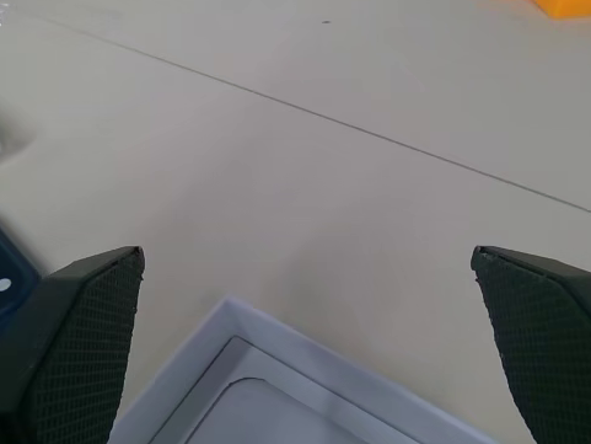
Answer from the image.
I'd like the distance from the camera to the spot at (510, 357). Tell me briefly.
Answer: The camera is 9.0 centimeters from the spot at (510, 357).
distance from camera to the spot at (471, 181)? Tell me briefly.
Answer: That's 22.3 centimeters.
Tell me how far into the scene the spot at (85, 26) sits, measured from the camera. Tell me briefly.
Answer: It's roughly 34.8 centimeters from the lens.
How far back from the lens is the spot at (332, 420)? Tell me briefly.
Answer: I'd estimate 14.8 centimeters.
